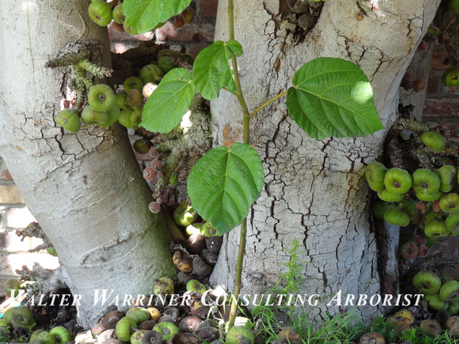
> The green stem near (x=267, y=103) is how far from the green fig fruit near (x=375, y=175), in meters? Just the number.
0.30
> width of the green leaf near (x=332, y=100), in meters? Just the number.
0.19
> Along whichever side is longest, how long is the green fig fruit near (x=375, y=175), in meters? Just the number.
0.06
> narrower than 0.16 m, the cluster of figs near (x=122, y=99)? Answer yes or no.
no
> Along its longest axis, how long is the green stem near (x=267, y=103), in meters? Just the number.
0.09
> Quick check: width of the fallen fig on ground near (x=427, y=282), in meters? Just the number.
0.06
